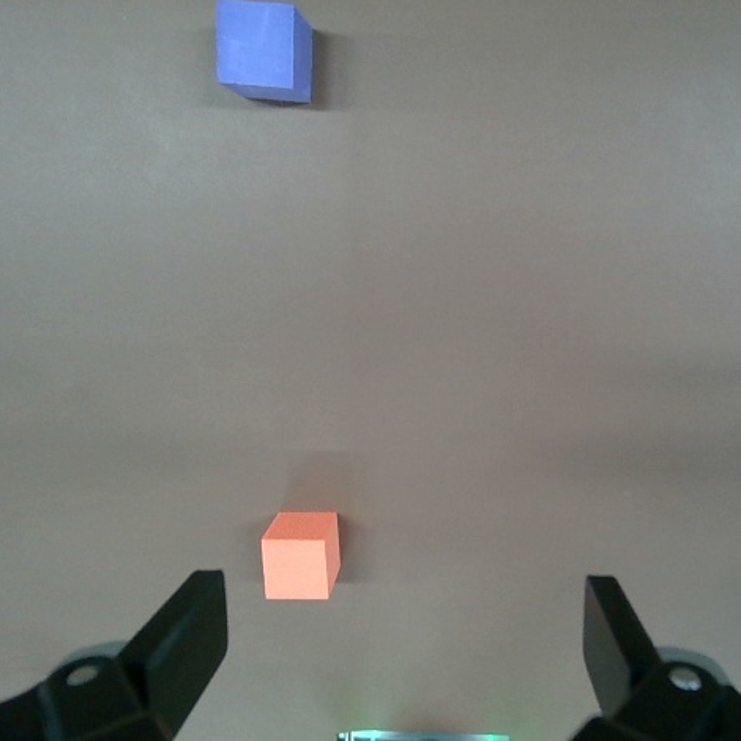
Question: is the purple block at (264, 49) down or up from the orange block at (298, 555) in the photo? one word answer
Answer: up

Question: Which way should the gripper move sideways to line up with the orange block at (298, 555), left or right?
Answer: left

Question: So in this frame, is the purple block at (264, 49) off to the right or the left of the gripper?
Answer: left

